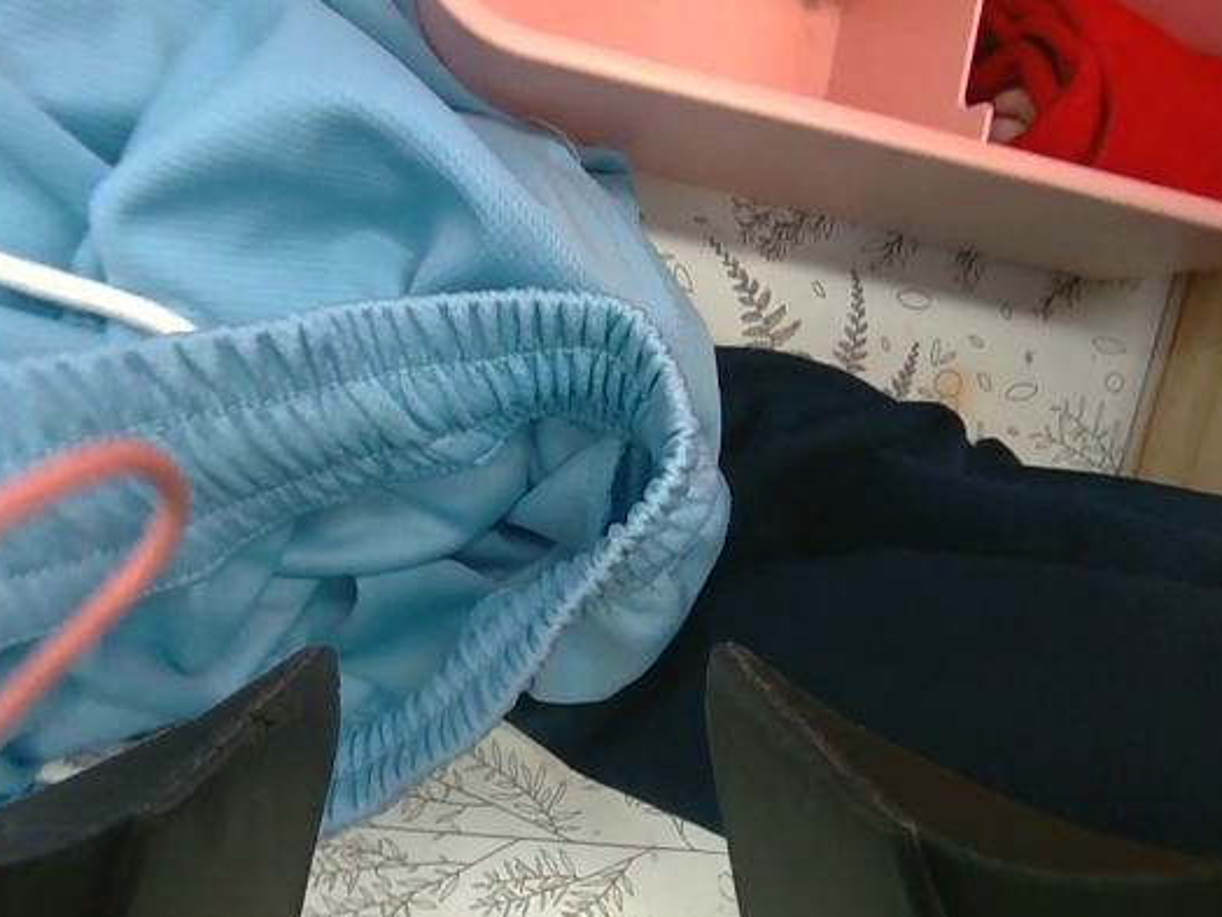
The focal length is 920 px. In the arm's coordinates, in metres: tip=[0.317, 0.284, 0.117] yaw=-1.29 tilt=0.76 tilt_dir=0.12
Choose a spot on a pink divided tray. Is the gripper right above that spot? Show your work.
Pink divided tray: at (847, 73)
Where the gripper would land: (508, 646)
Offset right in the image: about 0.097 m
Offset up in the image: about 0.131 m
Image right, in the arm's axes = (cos(yaw), sin(yaw)) = (cos(-1.29), sin(-1.29)) = (0.277, -0.961)
Image up, in the arm's axes = (-sin(yaw), cos(yaw)) = (0.961, 0.277)
Move = offset right * image right + offset up * image up = 0.097 * (0.277, -0.961) + 0.131 * (0.961, 0.277) = (0.153, -0.057) m
Goal = tip + move = (0.317, 0.284) + (0.153, -0.057) = (0.470, 0.227) m
Distance to move = sqrt(0.153^2 + (-0.057)^2) = 0.163 m
Lined up (within 0.02 m)? 0.163 >= 0.02, so no
